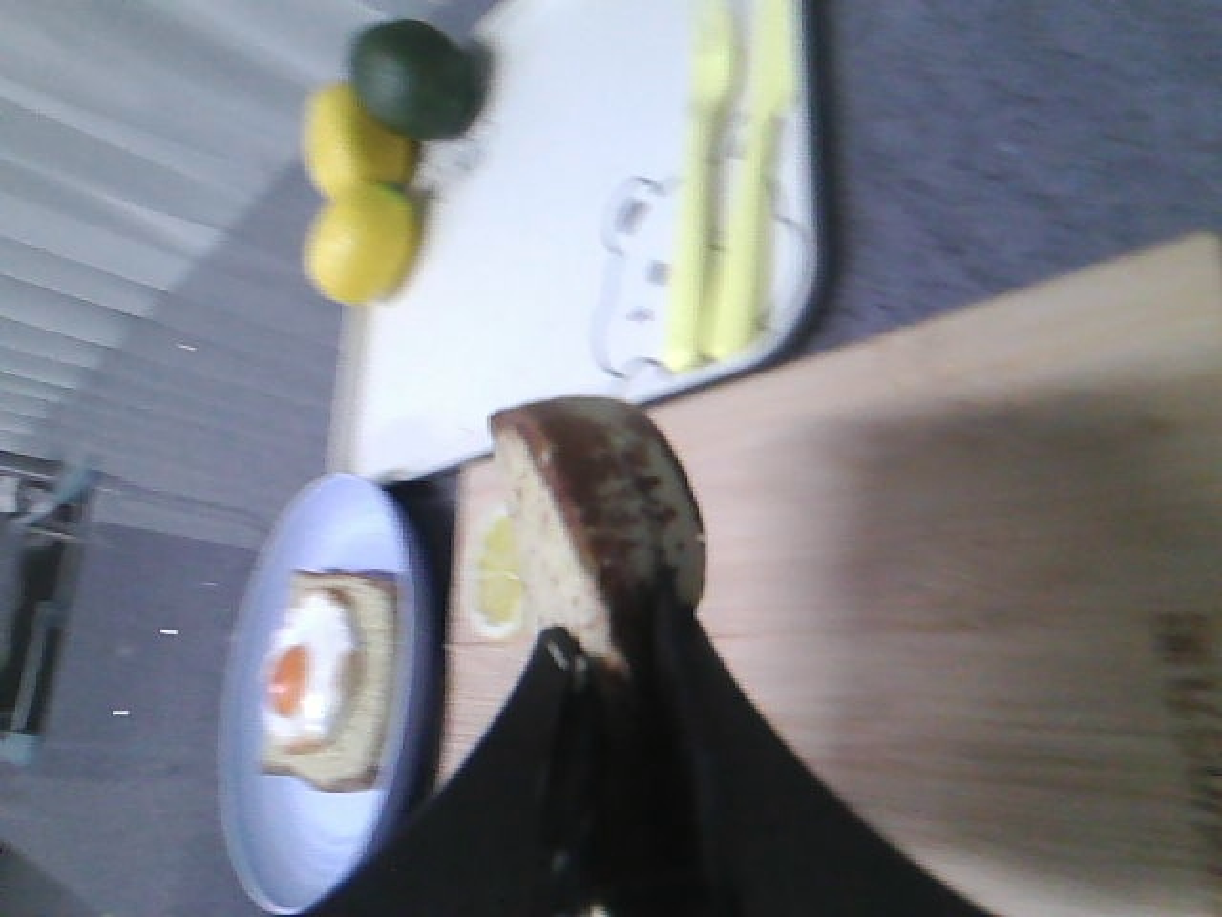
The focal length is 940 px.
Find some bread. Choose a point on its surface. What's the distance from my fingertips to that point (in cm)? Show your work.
Where the fingertips would meet: at (629, 694), depth ≈ 11.7 cm
Bread: at (604, 511), depth ≈ 10.9 cm
Forward = object depth − fingertip depth = 10.9 − 11.7 = -0.8 cm
Right of the fingertips ≈ -0.3 cm
Down from the fingertips ≈ -2.3 cm
Distance = √(forward² + right² + down²) = √((-0.8)² + (-0.3)² + (-2.3)²) = 2.5 cm
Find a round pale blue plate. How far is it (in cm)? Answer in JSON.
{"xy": [294, 835], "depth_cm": 50.4}
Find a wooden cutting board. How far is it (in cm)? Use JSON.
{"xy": [965, 507], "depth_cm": 24.7}
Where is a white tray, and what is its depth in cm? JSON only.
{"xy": [531, 297], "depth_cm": 47.2}
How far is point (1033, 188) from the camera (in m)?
0.276
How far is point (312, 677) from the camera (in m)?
0.480
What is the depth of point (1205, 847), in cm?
18.8
